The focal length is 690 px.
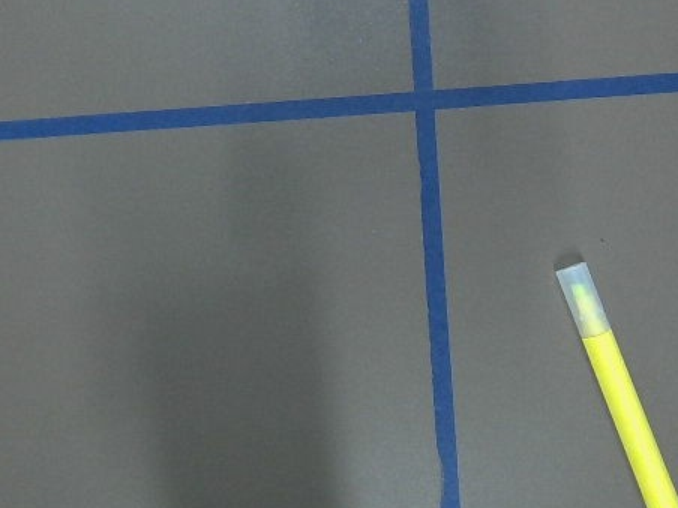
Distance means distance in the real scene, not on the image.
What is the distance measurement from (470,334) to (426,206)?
0.230 ft

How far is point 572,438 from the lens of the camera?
34.9cm

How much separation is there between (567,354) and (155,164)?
236 millimetres

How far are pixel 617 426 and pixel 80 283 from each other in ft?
0.940

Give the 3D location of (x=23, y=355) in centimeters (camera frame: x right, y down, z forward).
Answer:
(-16.6, 5.4, 37.3)

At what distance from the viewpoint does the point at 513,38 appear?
0.354 metres

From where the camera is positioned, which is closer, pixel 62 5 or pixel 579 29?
pixel 579 29

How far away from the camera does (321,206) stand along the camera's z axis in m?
0.361

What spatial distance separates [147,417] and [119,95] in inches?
6.70

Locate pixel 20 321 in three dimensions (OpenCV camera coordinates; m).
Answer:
(-0.168, 0.036, 0.374)

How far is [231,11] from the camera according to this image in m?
0.366

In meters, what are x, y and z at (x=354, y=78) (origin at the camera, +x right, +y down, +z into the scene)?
(0.008, -0.092, 0.360)

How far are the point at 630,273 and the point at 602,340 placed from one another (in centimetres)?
3.8

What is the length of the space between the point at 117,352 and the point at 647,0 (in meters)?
0.330

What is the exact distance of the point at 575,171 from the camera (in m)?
0.350

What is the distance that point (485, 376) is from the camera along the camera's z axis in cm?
35.3

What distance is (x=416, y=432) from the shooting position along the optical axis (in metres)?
0.356

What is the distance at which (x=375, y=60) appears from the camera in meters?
0.360

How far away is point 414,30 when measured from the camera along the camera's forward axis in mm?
358
